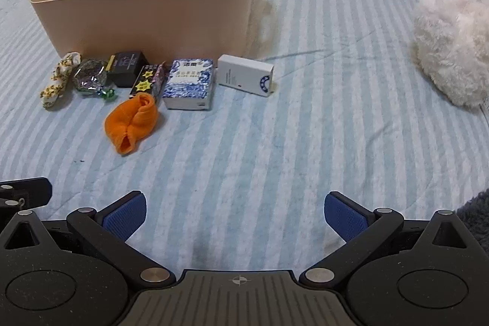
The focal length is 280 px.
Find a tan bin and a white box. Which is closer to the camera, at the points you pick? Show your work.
Tan bin: at (151, 9), depth ≈ 25.2 cm
White box: at (246, 74), depth ≈ 28.5 cm
Comparison: 25.2 < 28.5
Answer: tan bin
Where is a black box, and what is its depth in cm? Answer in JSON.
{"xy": [127, 66], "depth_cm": 28.9}
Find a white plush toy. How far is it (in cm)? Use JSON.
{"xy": [463, 46], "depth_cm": 24.9}
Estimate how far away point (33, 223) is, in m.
0.069
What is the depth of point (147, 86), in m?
0.275
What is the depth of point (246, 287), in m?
0.054
